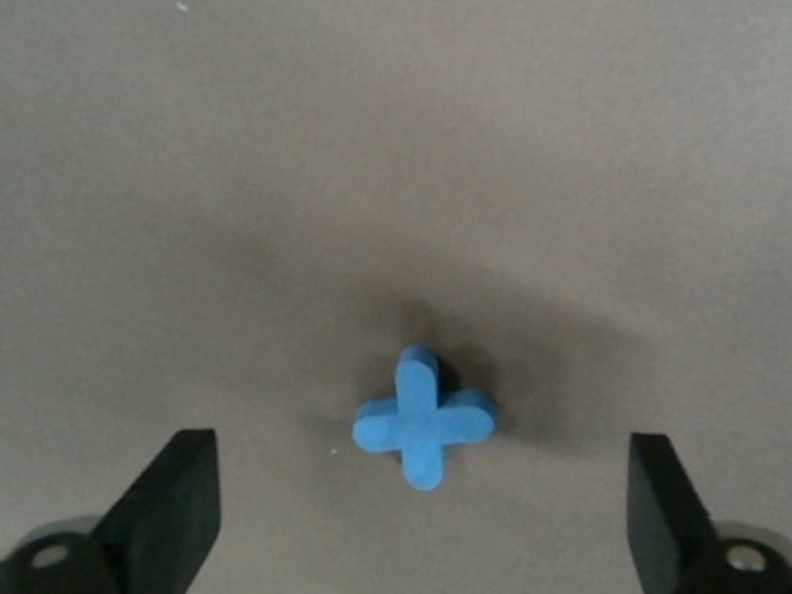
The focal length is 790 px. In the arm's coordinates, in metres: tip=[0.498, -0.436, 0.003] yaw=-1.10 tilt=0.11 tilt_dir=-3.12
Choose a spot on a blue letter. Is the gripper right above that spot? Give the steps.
Blue letter: pixel (423, 421)
Spot straight below the gripper: (422, 484)
Gap right in the image ≈ 0.001 m
Gap up in the image ≈ 0.014 m
Image right, in the arm's axes = (cos(yaw), sin(yaw)) = (cos(-1.10), sin(-1.10)) = (0.454, -0.891)
Image up, in the arm's axes = (-sin(yaw), cos(yaw)) = (0.891, 0.454)
Move = gap right × image right + gap up × image up = 0.001 × (0.454, -0.891) + 0.014 × (0.891, 0.454) = (0.013, 0.005) m
Target = tip + move = (0.498, -0.436) + (0.013, 0.005) = (0.511, -0.431) m
Length of the move = √(0.013² + 0.005²) = 0.014 m
Lined up (within 0.02 m)? 0.014 < 0.02, so yes
